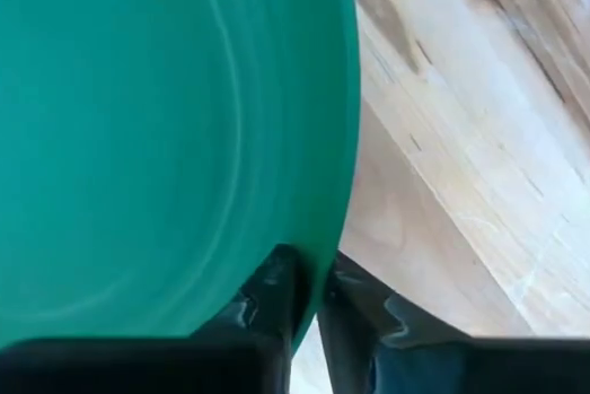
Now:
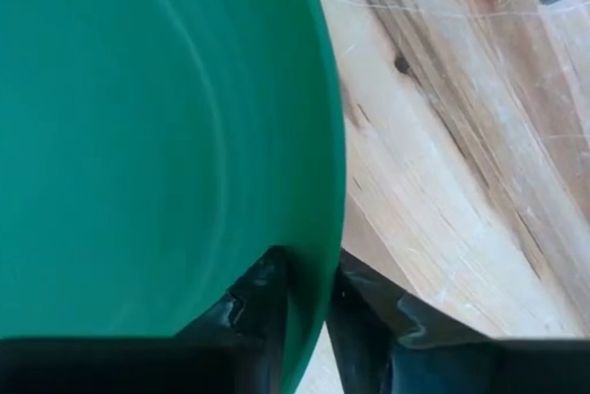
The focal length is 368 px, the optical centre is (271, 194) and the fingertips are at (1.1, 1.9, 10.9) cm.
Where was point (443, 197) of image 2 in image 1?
[531, 155]
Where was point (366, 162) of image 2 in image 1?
[426, 113]
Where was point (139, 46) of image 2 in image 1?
out of view
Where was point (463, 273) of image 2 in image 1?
[557, 254]
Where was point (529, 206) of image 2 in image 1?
out of view
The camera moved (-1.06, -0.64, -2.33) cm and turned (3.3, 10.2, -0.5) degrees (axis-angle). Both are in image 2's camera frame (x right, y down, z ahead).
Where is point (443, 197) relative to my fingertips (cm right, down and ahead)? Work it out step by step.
Match in image 1: (531, 155)
Lens distortion: small
Corrected for the turn = (531, 155) rotated by (-3.3, -10.2, 0.5) degrees = (442, 181)
Disparity in y = 181 - 197 = -16 px
Pixels from centre = 181 - 194 = -13 px
Depth = (focal length * move down - pixels from centre * move ahead) / disparity = (368 * (-0.64) - (-13) * (-2.33)) / (-16) = (-235.52 - 30.29) / (-16) = -265.81 / (-16) = 16.6 cm
Right of the camera = (x - centre x) * depth / focal length = (443 - 271) * 16.6 / 368 = 7.8 cm
Down from the camera = (y - centre y) * depth / focal length = (197 - 194) * 16.6 / 368 = 0.1 cm
Offset = (right, down, depth) - fingertips = (7.8, 0.1, 16.6) - (1.1, 1.9, 10.9) = (6.7, -1.8, 5.7) cm
If I closed now, would that point be between the fingertips? no
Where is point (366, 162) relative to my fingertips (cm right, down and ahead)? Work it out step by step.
Match in image 1: (426, 113)
Lens distortion: small
Corrected for the turn = (426, 113) rotated by (-3.3, -10.2, 0.5) degrees = (353, 140)
Disparity in y = 140 - 162 = -22 px
Pixels from centre = 140 - 194 = -54 px
Depth = (focal length * move down - pixels from centre * move ahead) / disparity = (368 * (-0.64) - (-54) * (-2.33)) / (-22) = (-235.52 - 125.82) / (-22) = -361.34 / (-22) = 16.4 cm
Right of the camera = (x - centre x) * depth / focal length = (366 - 271) * 16.4 / 368 = 4.2 cm
Down from the camera = (y - centre y) * depth / focal length = (162 - 194) * 16.4 / 368 = -1.4 cm
Offset = (right, down, depth) - fingertips = (4.2, -1.4, 16.4) - (1.1, 1.9, 10.9) = (3.1, -3.3, 5.5) cm
If I closed now, would that point be between the fingertips? no
